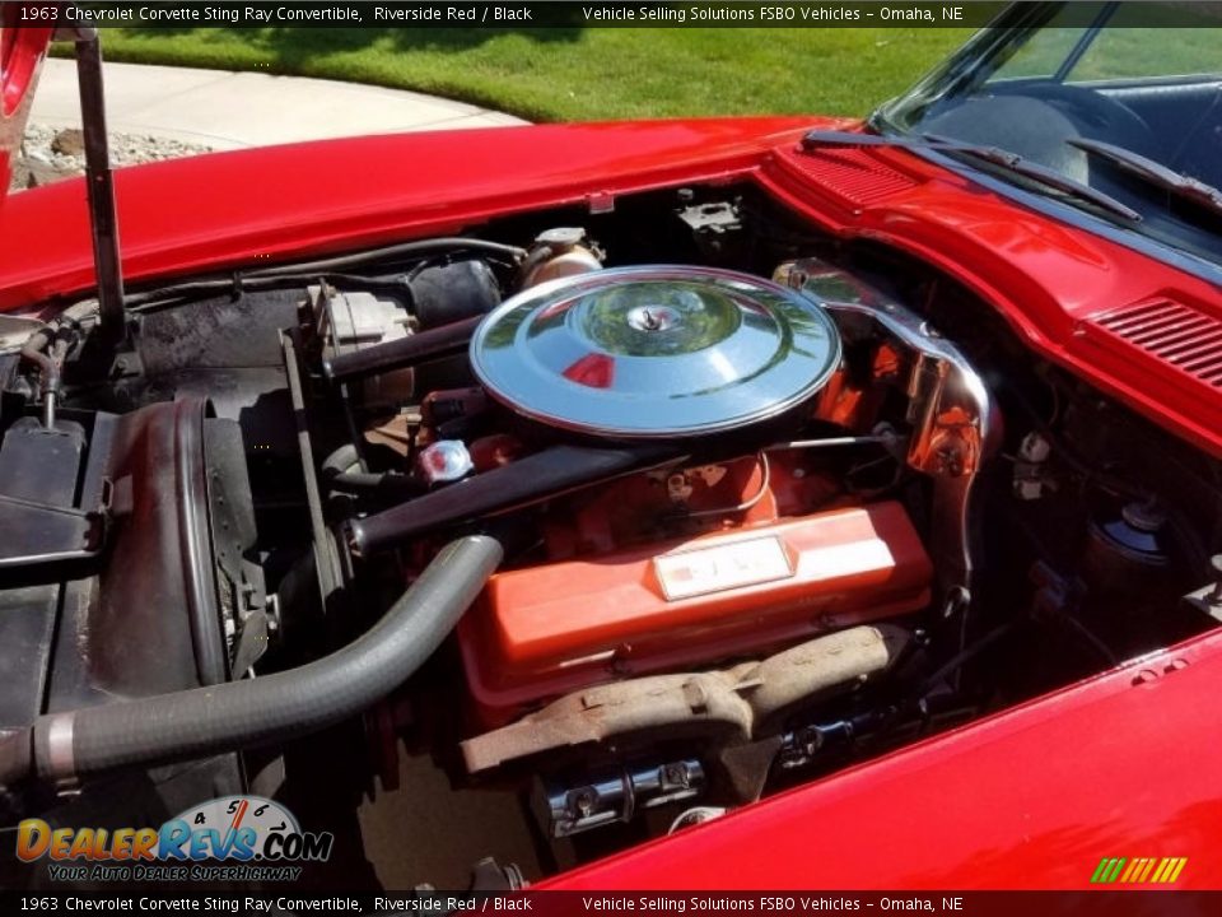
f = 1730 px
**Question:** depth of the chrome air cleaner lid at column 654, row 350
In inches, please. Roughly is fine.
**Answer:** approx. 65 in

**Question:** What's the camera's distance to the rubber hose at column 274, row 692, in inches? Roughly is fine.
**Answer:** approx. 53 in

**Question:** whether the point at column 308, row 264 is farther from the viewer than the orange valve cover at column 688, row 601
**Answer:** yes

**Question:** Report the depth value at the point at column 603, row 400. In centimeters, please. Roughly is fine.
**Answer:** approx. 160 cm

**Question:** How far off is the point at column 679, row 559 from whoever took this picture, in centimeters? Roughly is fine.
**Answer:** approx. 161 cm

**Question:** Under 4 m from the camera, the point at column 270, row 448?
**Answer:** yes

